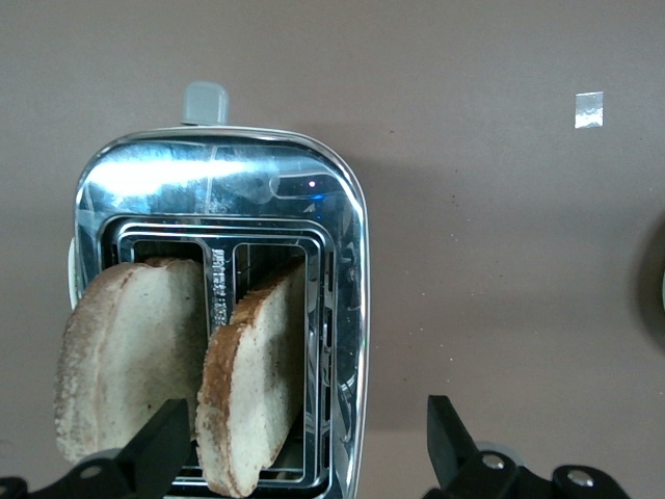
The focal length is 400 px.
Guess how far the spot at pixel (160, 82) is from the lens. About 35.8 centimeters.
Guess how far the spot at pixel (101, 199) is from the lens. About 19.6 centimeters.
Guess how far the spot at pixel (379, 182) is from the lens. About 37.4 centimeters.
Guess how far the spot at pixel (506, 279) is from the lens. About 39.2 centimeters.
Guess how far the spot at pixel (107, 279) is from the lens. About 17.5 centimeters.
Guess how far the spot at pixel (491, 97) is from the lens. About 35.7 centimeters.
